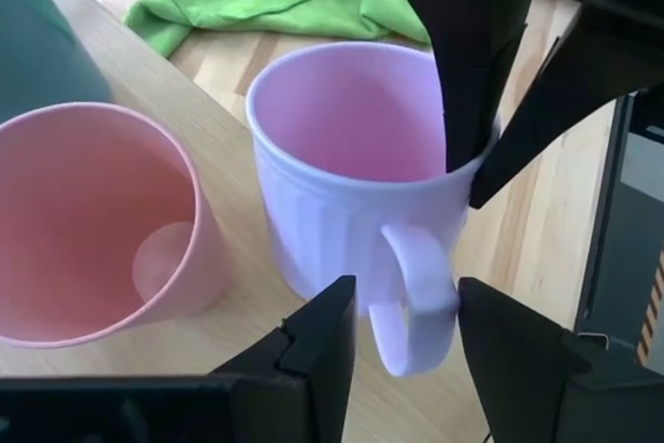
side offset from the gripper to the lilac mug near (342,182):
left: 1.8 centimetres
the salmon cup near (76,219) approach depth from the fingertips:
6.1 centimetres
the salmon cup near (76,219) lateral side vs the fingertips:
left
